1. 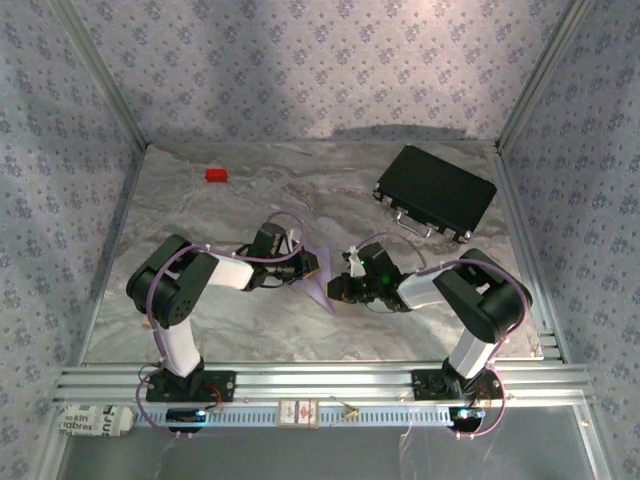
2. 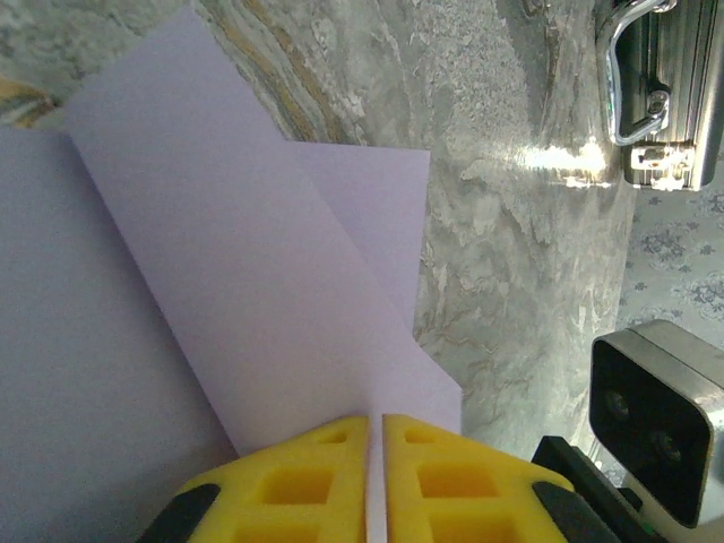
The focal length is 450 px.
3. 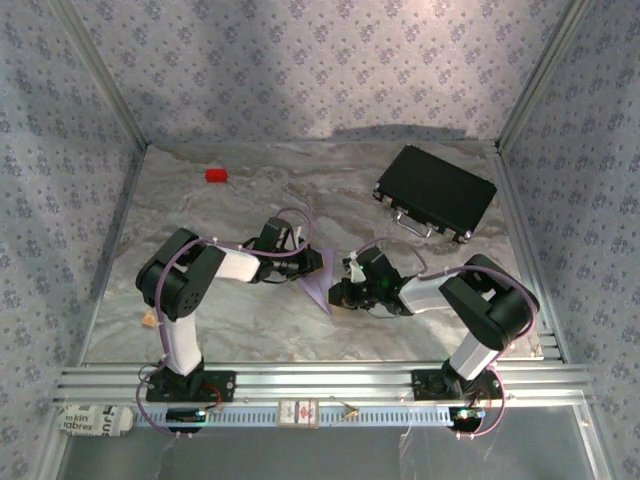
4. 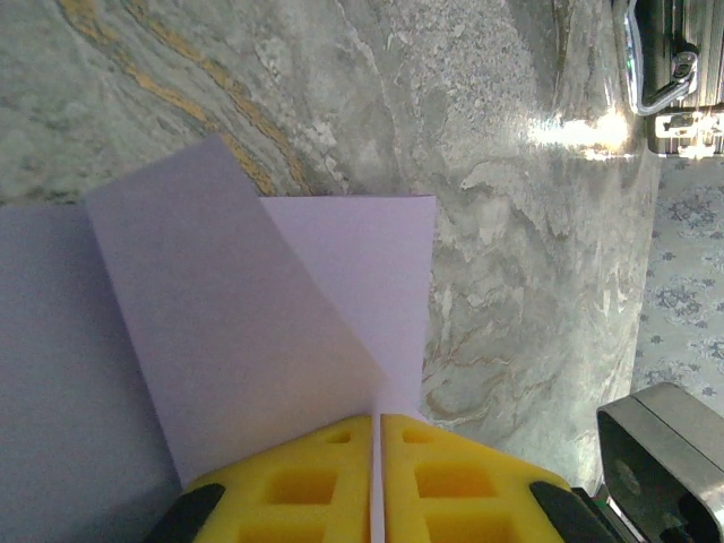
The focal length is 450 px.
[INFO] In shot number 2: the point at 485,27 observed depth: 13.9 centimeters.
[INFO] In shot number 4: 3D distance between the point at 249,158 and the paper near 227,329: 2.7 centimeters.
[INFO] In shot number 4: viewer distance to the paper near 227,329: 6.9 centimeters.
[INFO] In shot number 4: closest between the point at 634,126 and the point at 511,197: The point at 511,197.
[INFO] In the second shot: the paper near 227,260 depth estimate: 6.9 centimeters.
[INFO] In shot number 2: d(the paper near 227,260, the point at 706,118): 36.5 centimeters.
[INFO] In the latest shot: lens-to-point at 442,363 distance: 13.1 centimeters.
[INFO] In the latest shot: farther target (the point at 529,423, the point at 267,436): The point at 529,423.
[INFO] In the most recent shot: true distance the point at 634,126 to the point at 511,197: 23.6 centimeters.
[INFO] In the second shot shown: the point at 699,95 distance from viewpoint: 29.1 centimeters.
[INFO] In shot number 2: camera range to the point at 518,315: 21.5 centimeters.
